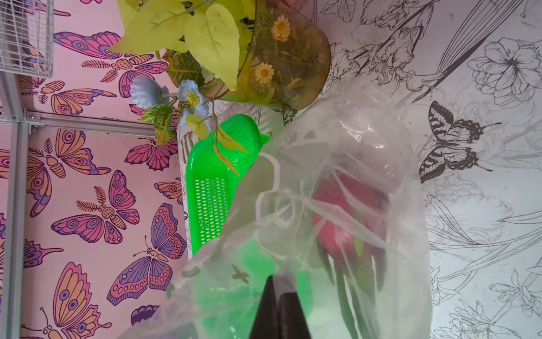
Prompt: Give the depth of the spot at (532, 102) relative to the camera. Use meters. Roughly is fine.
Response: I'd say 0.20 meters.

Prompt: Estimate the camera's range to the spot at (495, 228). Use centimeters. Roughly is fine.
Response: The camera is 23 centimeters from the spot at (495, 228).

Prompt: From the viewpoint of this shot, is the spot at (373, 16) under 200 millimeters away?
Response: No.

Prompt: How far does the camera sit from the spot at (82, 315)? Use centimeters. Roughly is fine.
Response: Depth: 65 centimeters.

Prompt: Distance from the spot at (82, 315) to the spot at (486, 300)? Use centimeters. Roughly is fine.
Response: About 88 centimeters, straight-line.

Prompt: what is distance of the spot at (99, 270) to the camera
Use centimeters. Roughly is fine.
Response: It's 69 centimeters away.

